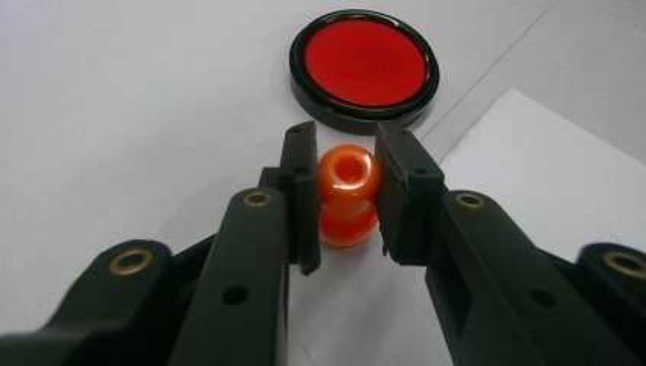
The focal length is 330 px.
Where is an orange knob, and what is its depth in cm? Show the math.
Position in the image: (348, 165)
Edge pixels: (349, 145), (349, 246)
Apparent size = 246 - 145 = 101 px
Real size ~ 3.2 cm
Distance = focal length * real size / apparent size = 330 * 3.2 / 101 = 10.5 cm
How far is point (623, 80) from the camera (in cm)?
17.7
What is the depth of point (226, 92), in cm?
15.0
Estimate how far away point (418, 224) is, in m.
0.08
